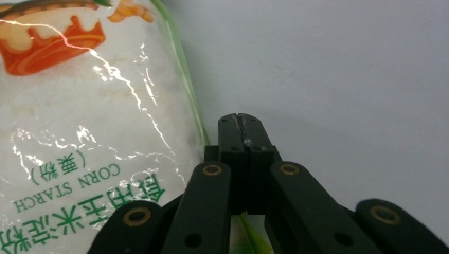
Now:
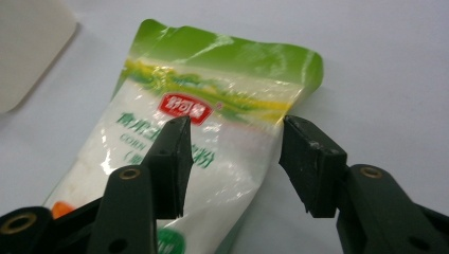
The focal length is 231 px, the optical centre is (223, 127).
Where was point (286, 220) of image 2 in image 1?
hidden
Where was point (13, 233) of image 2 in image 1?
on the gripper
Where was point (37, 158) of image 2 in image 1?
out of view
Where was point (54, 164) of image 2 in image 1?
out of view
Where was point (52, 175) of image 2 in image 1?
out of view
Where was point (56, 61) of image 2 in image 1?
out of view
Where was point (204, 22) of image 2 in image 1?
out of view
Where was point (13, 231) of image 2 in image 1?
on the gripper
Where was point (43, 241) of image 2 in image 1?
on the gripper
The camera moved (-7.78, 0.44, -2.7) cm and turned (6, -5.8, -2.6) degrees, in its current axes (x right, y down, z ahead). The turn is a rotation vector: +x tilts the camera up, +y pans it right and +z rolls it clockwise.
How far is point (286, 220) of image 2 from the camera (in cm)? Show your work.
Match in image 1: hidden, so can't triangulate
Estimated depth ≈ 14.1 cm
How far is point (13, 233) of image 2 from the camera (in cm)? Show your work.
Match in image 1: it moves with the camera, so can't triangulate
Estimated depth ≈ 5.3 cm
